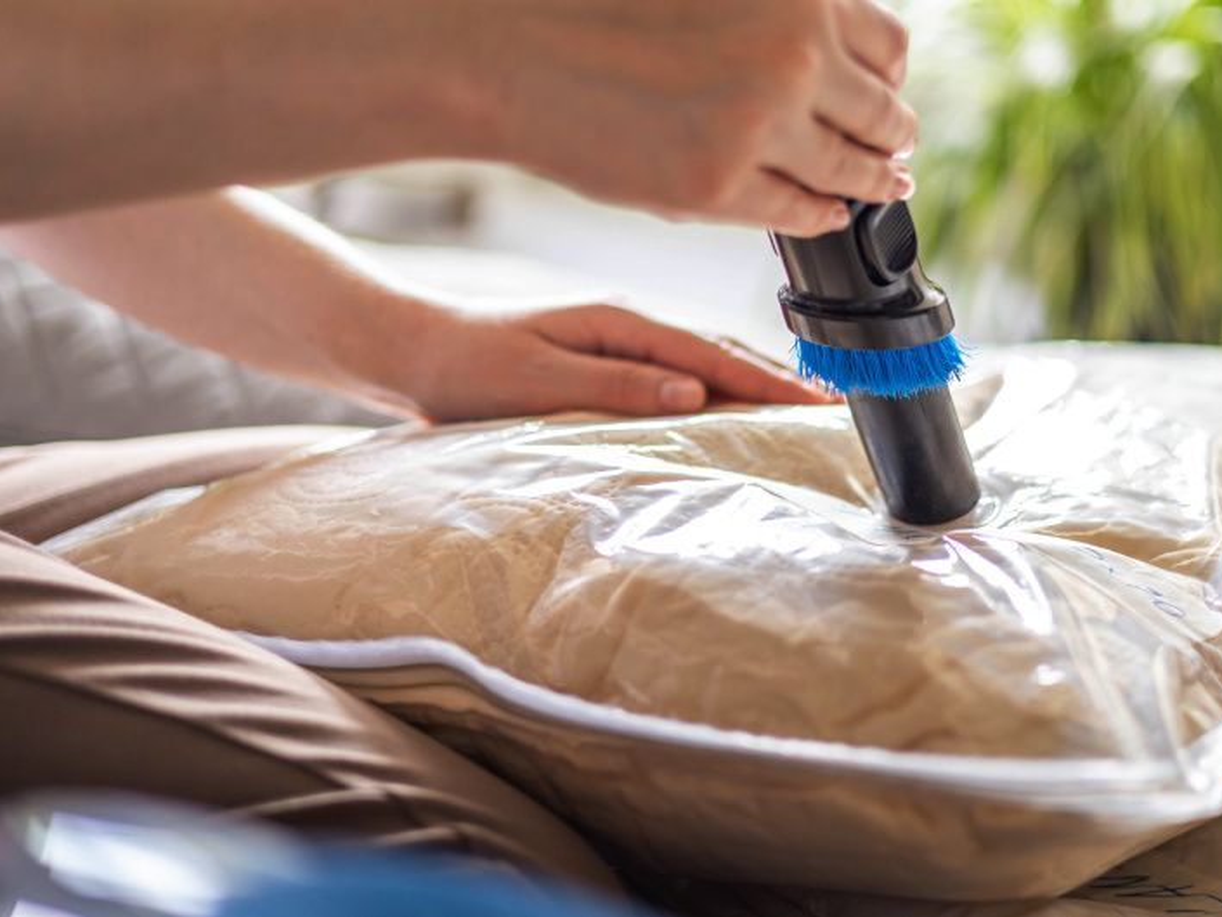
Depth to the clear plastic bag near column 874, row 631, please.
[a] 29.7 cm [b] 81.6 cm [c] 135.3 cm [d] 49.2 cm
[b] 81.6 cm
How far from the camera would you say the vacuum cleaner nozzle is?
[a] 52.2 cm [b] 87.0 cm [c] 145.1 cm
[b] 87.0 cm
How far from the camera would you say the surface at column 723, row 624 is?
[a] 151.9 cm [b] 82.8 cm
[b] 82.8 cm
Say how far the surface at column 723, row 624 is from the vacuum cleaner nozzle near column 883, row 356.
[a] 5.9 cm [b] 2.8 cm [c] 12.3 cm
[c] 12.3 cm
